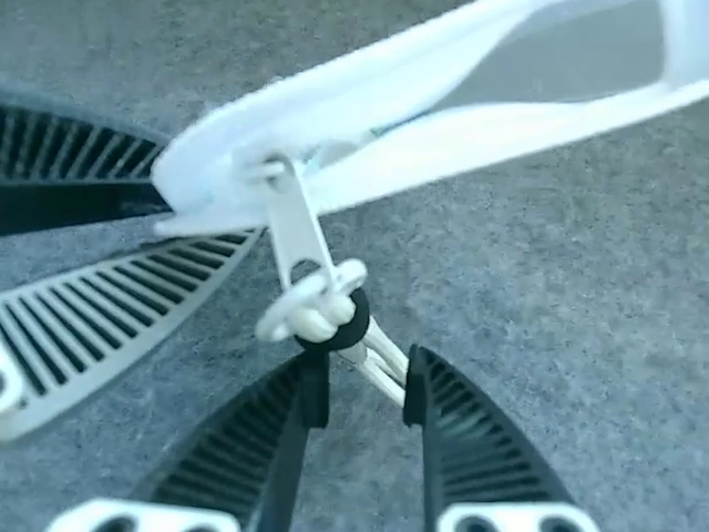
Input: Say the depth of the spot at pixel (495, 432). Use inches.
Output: ~4 in.
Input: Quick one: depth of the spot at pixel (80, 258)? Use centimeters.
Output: ~26 cm.
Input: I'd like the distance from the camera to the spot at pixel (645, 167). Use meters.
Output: ~0.29 m.
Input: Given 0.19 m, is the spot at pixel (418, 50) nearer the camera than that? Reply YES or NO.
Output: YES.
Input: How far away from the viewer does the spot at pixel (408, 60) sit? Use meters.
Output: ~0.10 m.
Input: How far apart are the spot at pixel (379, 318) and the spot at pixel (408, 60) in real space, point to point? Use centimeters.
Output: ~15 cm.
